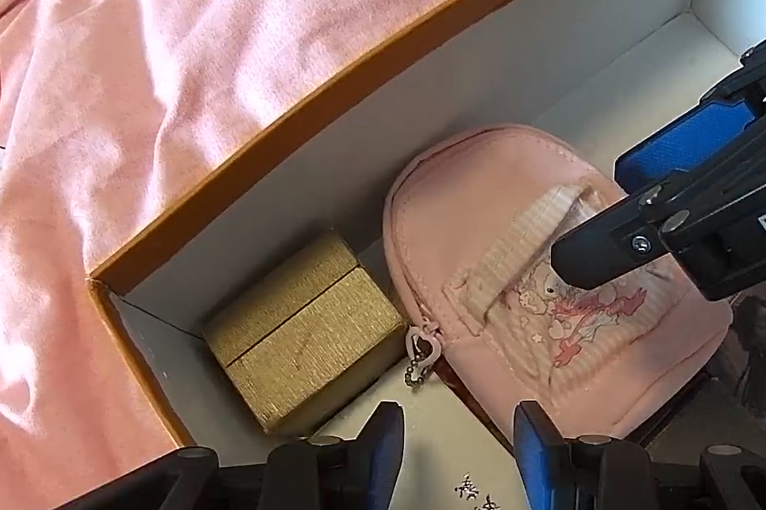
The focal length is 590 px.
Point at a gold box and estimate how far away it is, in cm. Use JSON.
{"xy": [313, 334], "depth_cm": 18.3}
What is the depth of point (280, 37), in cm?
24.5
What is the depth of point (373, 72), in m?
0.15
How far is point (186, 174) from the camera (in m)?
0.24
